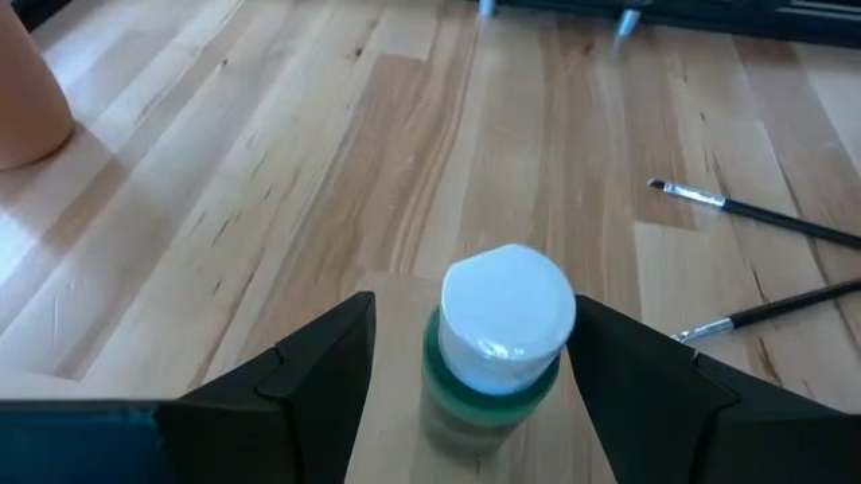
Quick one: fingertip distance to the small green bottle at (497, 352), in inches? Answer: 1.2
